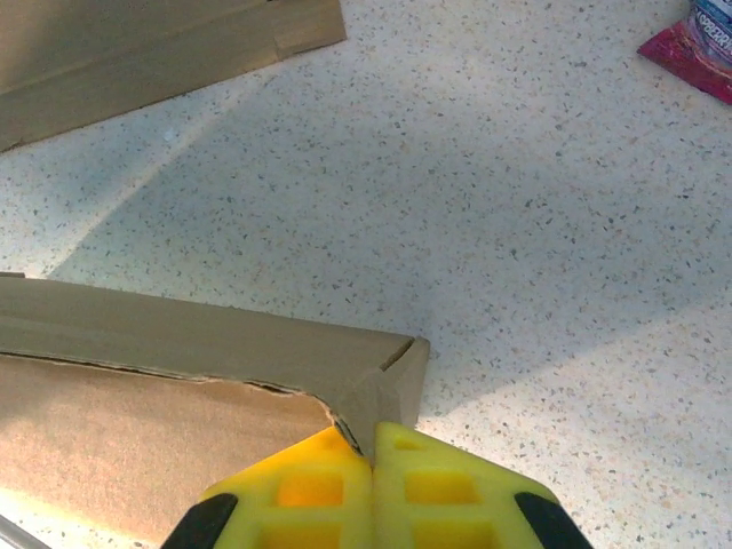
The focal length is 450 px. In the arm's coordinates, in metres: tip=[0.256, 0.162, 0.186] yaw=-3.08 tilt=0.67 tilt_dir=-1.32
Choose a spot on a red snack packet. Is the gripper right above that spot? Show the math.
Red snack packet: pixel (692, 48)
Where the gripper would land: (418, 395)
Error right in the image ~ 0.160 m
Error up in the image ~ 0.189 m
Image right, in the arm's axes = (cos(yaw), sin(yaw)) = (cos(-3.08), sin(-3.08)) = (-0.998, -0.062)
Image up, in the arm's axes = (-sin(yaw), cos(yaw)) = (0.062, -0.998)
Move = error right * image right + error up * image up = 0.160 * (-0.998, -0.062) + 0.189 * (0.062, -0.998) = (-0.148, -0.199) m
Goal = tip + move = (0.256, 0.162) + (-0.148, -0.199) = (0.108, -0.037) m
Distance to move = sqrt((-0.148)**2 + (-0.199)**2) = 0.248 m
Lined up (within 0.02 m)? 0.248 >= 0.02, so no
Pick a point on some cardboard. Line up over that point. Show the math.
Cardboard: pixel (82, 62)
Where the gripper would land: (418, 395)
Error right in the image ~ -0.247 m
Error up in the image ~ 0.248 m
Image right, in the arm's axes = (cos(yaw), sin(yaw)) = (cos(-3.08), sin(-3.08)) = (-0.998, -0.062)
Image up, in the arm's axes = (-sin(yaw), cos(yaw)) = (0.062, -0.998)
Move = error right * image right + error up * image up = -0.247 * (-0.998, -0.062) + 0.248 * (0.062, -0.998) = (0.262, -0.232) m
Goal = tip + move = (0.256, 0.162) + (0.262, -0.232) = (0.518, -0.070) m
Distance to move = sqrt(0.262**2 + (-0.232)**2) = 0.350 m
Lined up to begin with (within 0.02 m)? 0.350 >= 0.02, so no
